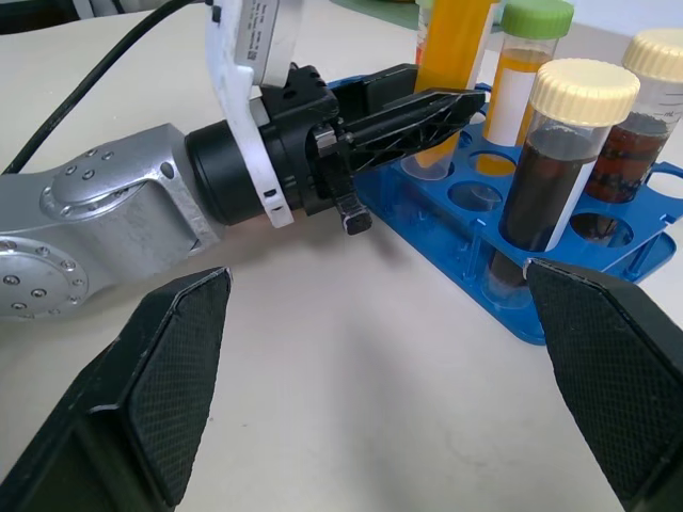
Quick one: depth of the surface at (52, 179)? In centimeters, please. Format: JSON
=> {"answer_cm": 19}
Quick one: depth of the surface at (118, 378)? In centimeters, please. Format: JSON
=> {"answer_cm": 6}
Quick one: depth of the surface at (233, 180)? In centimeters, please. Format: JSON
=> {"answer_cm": 19}
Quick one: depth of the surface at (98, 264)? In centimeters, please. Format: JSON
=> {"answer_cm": 19}
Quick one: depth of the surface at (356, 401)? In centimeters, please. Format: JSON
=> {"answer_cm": 19}
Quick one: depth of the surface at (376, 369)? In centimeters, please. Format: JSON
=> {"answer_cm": 20}
